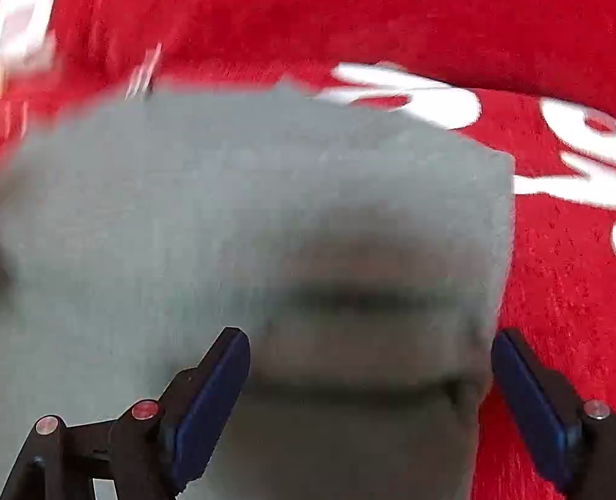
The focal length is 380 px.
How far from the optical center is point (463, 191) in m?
0.180

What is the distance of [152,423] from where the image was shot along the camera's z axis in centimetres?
7.5

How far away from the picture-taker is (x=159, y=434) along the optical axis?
7.4 centimetres

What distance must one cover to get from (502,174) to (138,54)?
40.4 centimetres

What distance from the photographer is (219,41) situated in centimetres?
32.6

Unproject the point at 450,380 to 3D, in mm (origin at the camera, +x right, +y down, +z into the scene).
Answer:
(52, 50, 129)

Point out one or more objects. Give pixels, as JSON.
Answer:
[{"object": "grey garment", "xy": [231, 209]}]

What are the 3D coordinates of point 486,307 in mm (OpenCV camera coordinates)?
(73, 25, 143)

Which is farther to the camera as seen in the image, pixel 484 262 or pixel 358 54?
pixel 358 54

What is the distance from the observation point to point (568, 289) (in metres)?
0.160

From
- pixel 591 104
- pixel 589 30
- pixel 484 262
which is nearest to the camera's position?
pixel 484 262

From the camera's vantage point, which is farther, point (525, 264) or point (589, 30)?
point (589, 30)

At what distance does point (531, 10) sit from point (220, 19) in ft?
0.907

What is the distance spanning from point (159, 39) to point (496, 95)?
343 mm

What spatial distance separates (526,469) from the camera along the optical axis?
113 millimetres

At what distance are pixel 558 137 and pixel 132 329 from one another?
0.313m

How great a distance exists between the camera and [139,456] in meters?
0.064

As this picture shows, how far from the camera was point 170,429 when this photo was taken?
0.074 metres
